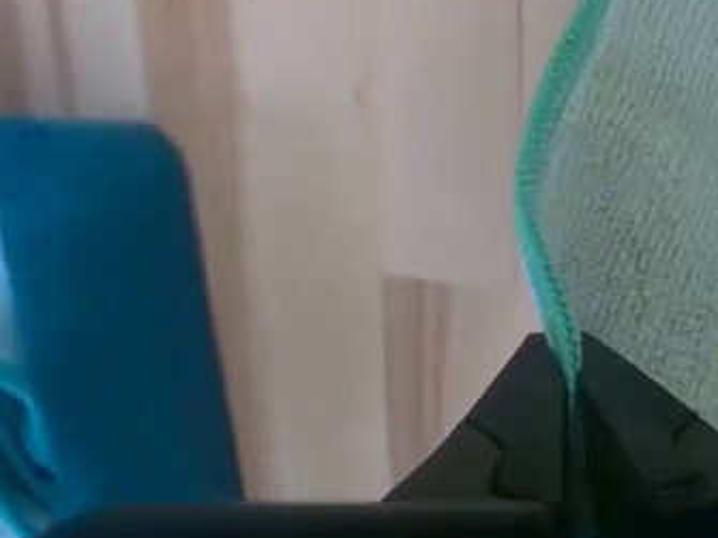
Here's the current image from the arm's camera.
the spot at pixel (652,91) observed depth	5 inches.
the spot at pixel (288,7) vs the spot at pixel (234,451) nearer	The spot at pixel (288,7).
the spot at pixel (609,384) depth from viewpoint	3 inches.
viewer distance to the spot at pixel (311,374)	9 inches.
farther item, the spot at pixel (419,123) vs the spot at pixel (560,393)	The spot at pixel (419,123).
